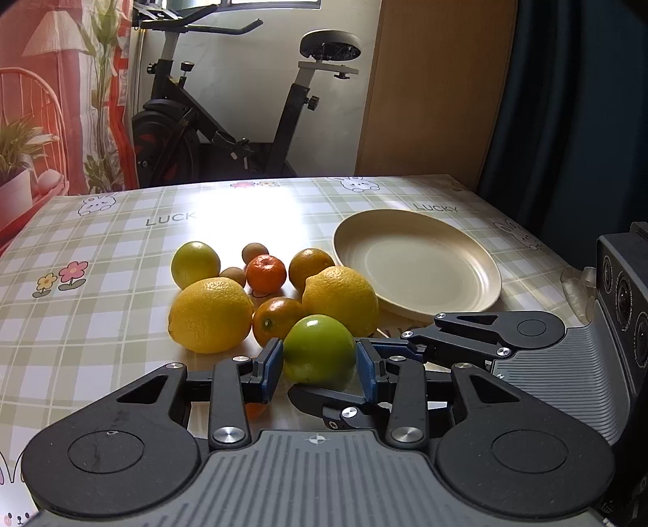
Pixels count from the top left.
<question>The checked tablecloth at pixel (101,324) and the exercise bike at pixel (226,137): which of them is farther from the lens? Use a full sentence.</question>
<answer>Of the checked tablecloth at pixel (101,324) and the exercise bike at pixel (226,137), the camera is farther from the exercise bike.</answer>
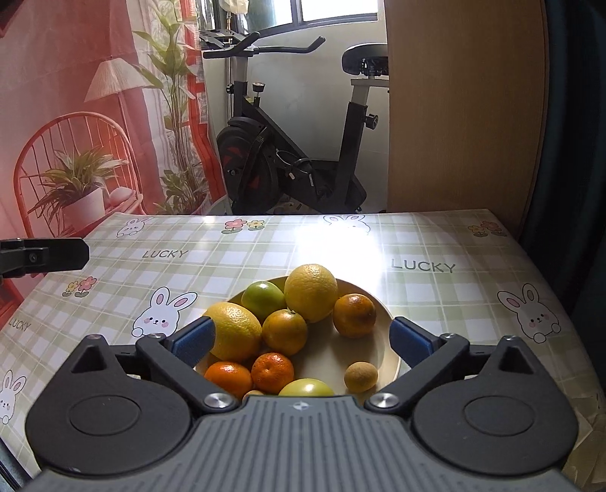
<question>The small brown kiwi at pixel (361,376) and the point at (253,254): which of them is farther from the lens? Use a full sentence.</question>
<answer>Of the small brown kiwi at pixel (361,376) and the point at (253,254), the camera is farther from the point at (253,254).</answer>
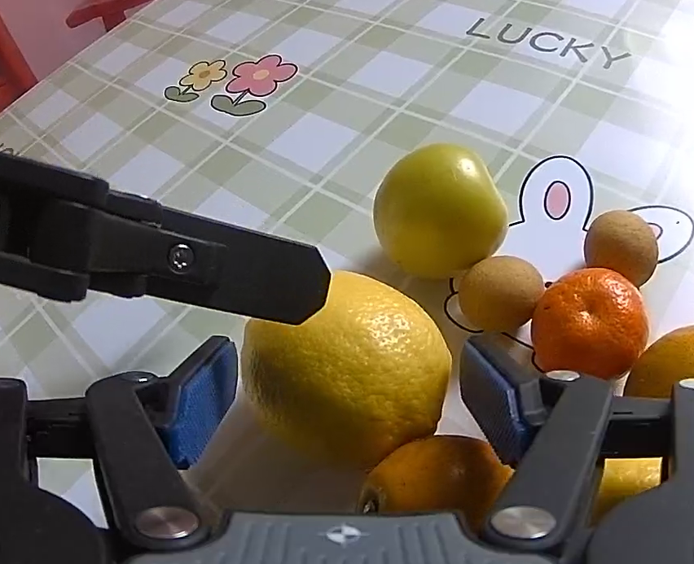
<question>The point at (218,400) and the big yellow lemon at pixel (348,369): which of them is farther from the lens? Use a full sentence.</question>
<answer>Of the point at (218,400) and the big yellow lemon at pixel (348,369), the camera is farther from the big yellow lemon at pixel (348,369).</answer>
